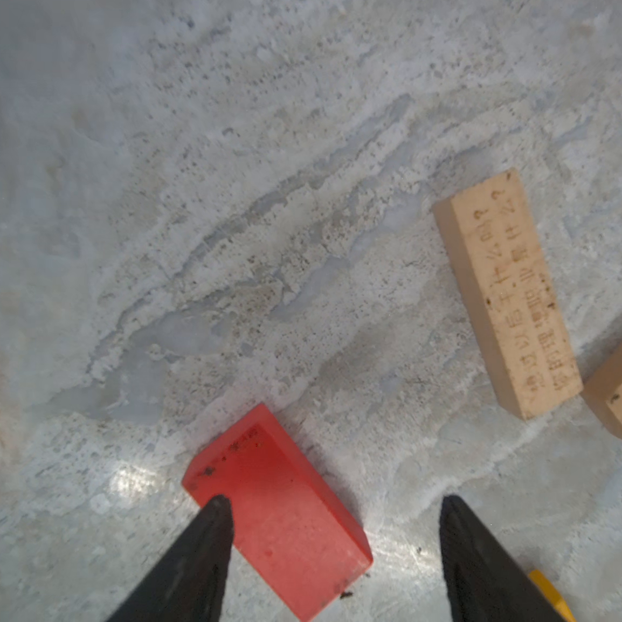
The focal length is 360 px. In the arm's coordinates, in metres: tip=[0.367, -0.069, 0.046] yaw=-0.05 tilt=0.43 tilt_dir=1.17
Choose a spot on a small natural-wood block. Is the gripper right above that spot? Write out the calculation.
Small natural-wood block: pixel (487, 225)
Spot straight below the gripper: (324, 454)
Offset right in the picture ≈ 0.049 m
Offset up in the picture ≈ 0.073 m
Picture right, in the arm's axes = (cos(yaw), sin(yaw)) = (cos(-0.05), sin(-0.05)) = (0.999, -0.050)
Picture up, in the arm's axes = (-sin(yaw), cos(yaw)) = (0.050, 0.999)
Move = offset right · picture right + offset up · picture up = 0.049 · (0.999, -0.050) + 0.073 · (0.050, 0.999) = (0.053, 0.070) m
New position = tip + move = (0.367, -0.069) + (0.053, 0.070) = (0.420, 0.001) m
Distance to move = √(0.053² + 0.070²) = 0.088 m
Lined up (within 0.02 m)? 0.088 ≥ 0.02, so no
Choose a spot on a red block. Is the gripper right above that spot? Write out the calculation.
Red block: pixel (300, 539)
Spot straight below the gripper: (324, 454)
Offset right in the picture ≈ -0.009 m
Offset up in the picture ≈ -0.018 m
Picture right, in the arm's axes = (cos(yaw), sin(yaw)) = (cos(-0.05), sin(-0.05)) = (0.999, -0.050)
Picture up, in the arm's axes = (-sin(yaw), cos(yaw)) = (0.050, 0.999)
Move = offset right · picture right + offset up · picture up = -0.009 · (0.999, -0.050) + (-0.018) · (0.050, 0.999) = (-0.010, -0.018) m
New position = tip + move = (0.367, -0.069) + (-0.010, -0.018) = (0.357, -0.087) m
Distance to move = √((-0.010)² + (-0.018)²) = 0.021 m
Lined up (within 0.02 m)? 0.021 ≥ 0.02, so no
